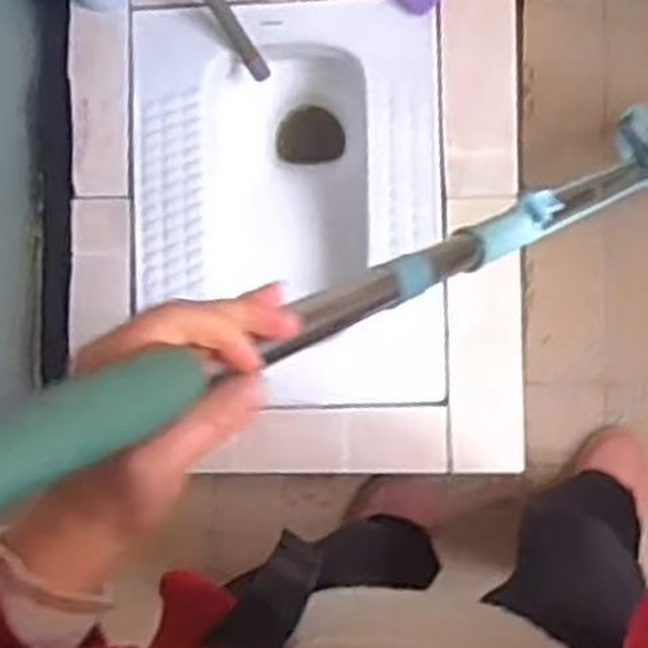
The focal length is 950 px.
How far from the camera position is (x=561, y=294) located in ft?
4.572

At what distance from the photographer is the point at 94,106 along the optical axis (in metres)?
1.381

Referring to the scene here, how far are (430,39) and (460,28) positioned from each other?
0.142 ft

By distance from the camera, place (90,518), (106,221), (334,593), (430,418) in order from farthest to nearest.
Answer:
1. (106,221)
2. (430,418)
3. (334,593)
4. (90,518)

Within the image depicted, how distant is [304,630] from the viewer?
0.502m

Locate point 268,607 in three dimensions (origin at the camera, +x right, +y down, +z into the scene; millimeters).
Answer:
(-27, 146, 491)

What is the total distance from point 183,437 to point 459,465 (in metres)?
0.893

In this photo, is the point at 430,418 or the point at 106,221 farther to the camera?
the point at 106,221

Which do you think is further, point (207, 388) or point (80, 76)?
point (80, 76)

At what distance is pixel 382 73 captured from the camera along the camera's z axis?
1.294 metres

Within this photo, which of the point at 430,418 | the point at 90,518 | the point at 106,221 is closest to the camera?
the point at 90,518

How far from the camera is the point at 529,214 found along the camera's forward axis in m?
0.725

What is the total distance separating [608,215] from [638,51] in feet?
0.795

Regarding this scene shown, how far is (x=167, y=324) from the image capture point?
40.6cm

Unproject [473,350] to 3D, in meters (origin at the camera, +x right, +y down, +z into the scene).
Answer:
(0.202, 0.036, 1.246)

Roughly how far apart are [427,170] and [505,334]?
0.243m

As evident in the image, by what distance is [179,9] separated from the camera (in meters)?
1.336

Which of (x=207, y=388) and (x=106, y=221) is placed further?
(x=106, y=221)

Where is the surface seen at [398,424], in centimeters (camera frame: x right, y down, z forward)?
(10.1, 13.4, 124.7)

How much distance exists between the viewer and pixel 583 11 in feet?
4.649

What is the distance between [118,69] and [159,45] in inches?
2.64

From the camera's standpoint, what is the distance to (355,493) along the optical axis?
1.452 metres

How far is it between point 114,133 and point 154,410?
1.061m
